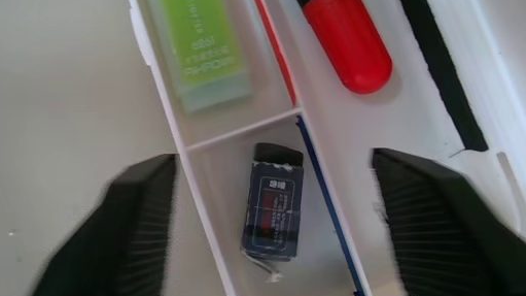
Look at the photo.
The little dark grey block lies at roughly 5.0 inches from the camera.
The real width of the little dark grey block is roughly 0.6 inches.
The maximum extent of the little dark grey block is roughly 1.4 inches.
